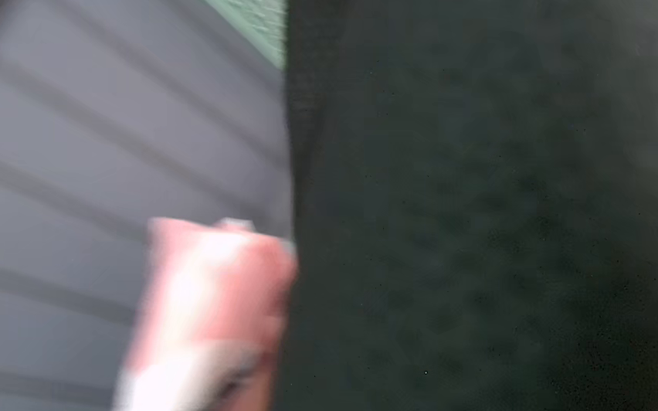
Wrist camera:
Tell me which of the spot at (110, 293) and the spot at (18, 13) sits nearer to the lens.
The spot at (18, 13) is closest.
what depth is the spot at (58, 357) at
Maybe 42.0 cm.
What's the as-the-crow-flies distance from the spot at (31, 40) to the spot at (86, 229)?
Just about 12.1 cm.
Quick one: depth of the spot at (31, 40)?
I'd say 38.6 cm.
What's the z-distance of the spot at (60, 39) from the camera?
39.6 cm, roughly.
